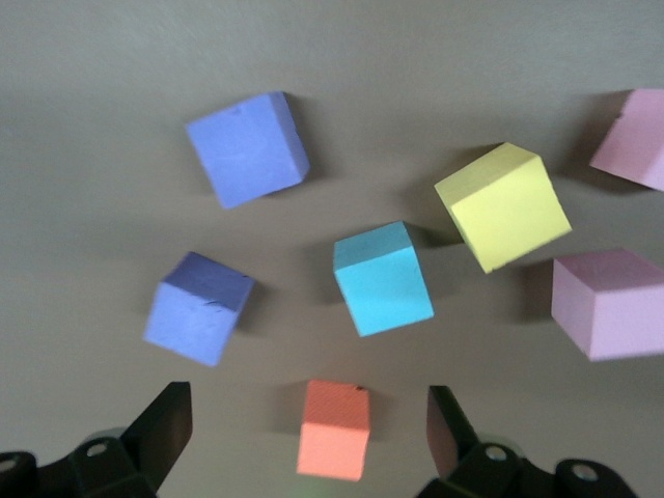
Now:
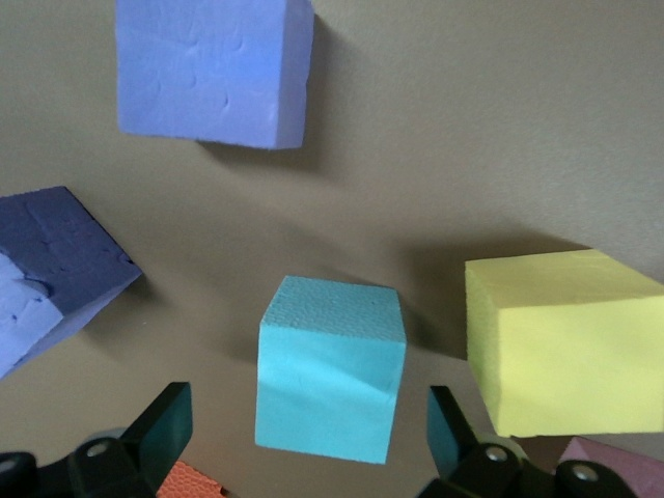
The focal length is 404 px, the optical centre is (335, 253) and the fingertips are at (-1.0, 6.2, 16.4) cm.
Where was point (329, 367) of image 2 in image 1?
[379, 276]
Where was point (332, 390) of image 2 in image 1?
[386, 288]
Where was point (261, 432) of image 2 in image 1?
[362, 328]
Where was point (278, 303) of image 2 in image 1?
[338, 257]
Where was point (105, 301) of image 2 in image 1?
[243, 303]
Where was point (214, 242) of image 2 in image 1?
[286, 243]
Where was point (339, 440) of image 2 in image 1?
[403, 313]
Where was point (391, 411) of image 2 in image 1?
[423, 286]
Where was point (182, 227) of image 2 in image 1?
[265, 243]
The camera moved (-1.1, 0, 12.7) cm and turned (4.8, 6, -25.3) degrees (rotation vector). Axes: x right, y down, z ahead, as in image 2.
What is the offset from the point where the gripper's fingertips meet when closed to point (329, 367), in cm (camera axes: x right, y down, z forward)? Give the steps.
Match in image 1: (379, 276)
Lens distortion: small
Without the rotation = (379, 276) rotated by (-4.8, -6, 25.3) degrees = (317, 316)
Parallax in y = 316 - 367 = -51 px
Pixels from centre = 316 - 253 = 63 px
Depth = (focal length * move down - pixels from centre * move ahead) / parallax = (404 * 0 - 63 * 12.7) / (-51) = (0 - 800.1) / (-51) = -800.1 / (-51) = 15.7 cm
Right of the camera = (x - centre x) * depth / focal length = (329 - 335) * 15.7 / 404 = -0.2 cm
Down from the camera = (y - centre y) * depth / focal length = (367 - 253) * 15.7 / 404 = 4.4 cm
From the fingertips = (right, down, depth) - fingertips = (-0.2, 4.4, 15.7) - (-1.0, 6.2, 16.4) = (0.8, -1.8, -0.7) cm
Between the fingers? maybe
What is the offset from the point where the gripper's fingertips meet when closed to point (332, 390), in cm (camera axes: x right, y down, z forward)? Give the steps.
Match in image 1: (386, 288)
Lens distortion: small
Without the rotation = (386, 288) rotated by (-4.8, -6, 25.3) degrees = (318, 331)
Parallax in y = 331 - 390 = -59 px
Pixels from centre = 331 - 253 = 78 px
Depth = (focal length * move down - pixels from centre * move ahead) / parallax = (404 * 0 - 78 * 12.7) / (-59) = (0 - 990.6) / (-59) = -990.6 / (-59) = 16.8 cm
Right of the camera = (x - centre x) * depth / focal length = (332 - 335) * 16.8 / 404 = -0.1 cm
Down from the camera = (y - centre y) * depth / focal length = (390 - 253) * 16.8 / 404 = 5.7 cm
From the fingertips = (right, down, depth) - fingertips = (-0.1, 5.7, 16.8) - (-1.0, 6.2, 16.4) = (0.9, -0.5, 0.4) cm
Between the fingers? yes
